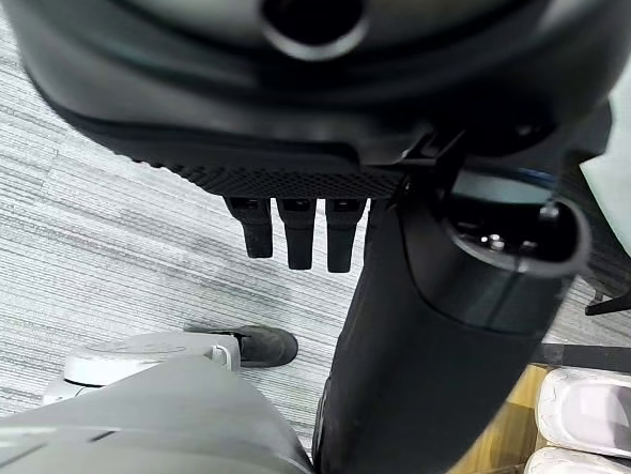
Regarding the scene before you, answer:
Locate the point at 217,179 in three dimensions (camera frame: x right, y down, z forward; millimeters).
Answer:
(-25, -15, 85)

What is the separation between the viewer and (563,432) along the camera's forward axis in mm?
303

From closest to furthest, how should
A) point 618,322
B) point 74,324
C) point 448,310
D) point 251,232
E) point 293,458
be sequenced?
point 448,310 → point 293,458 → point 251,232 → point 74,324 → point 618,322

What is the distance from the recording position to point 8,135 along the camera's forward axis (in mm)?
497

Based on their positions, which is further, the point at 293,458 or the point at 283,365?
the point at 283,365

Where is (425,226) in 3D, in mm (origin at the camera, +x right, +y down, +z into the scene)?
(18, -2, 51)

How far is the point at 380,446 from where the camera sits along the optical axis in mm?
68

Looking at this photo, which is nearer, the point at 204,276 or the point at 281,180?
the point at 281,180

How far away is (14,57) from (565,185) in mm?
998

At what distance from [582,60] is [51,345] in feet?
2.057

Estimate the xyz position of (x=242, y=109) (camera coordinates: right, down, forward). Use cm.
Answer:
(-1.1, -1.9, 5.0)

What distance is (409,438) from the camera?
2.52 inches

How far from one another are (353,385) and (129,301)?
52.7cm

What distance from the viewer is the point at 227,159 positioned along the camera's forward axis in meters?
0.064

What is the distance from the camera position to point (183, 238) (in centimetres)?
52.7

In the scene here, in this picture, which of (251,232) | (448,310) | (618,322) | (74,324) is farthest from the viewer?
(618,322)

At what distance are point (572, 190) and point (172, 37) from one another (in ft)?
2.757

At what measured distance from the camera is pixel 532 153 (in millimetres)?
51

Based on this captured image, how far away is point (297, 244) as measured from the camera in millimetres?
181

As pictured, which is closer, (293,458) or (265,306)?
(293,458)

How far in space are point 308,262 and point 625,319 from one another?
88.3 cm

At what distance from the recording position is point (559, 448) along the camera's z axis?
309 mm

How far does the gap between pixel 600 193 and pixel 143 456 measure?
2.609ft
